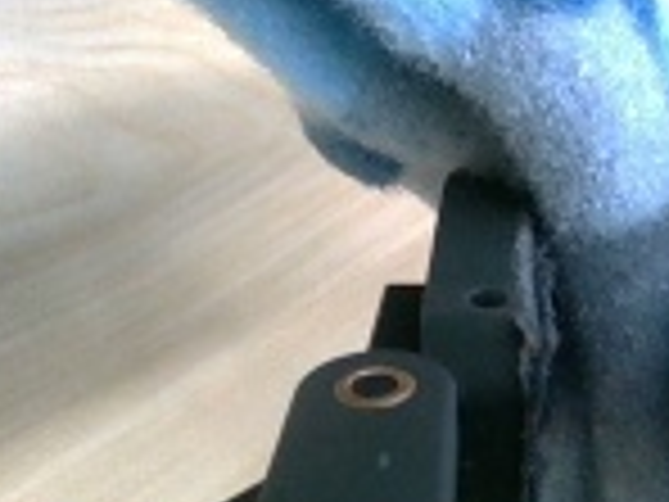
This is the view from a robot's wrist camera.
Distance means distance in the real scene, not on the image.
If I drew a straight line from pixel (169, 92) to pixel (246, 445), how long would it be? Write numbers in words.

eight centimetres

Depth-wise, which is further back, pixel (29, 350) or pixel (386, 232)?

pixel (386, 232)

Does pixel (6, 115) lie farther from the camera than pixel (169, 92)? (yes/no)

no

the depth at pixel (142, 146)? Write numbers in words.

twenty-three centimetres

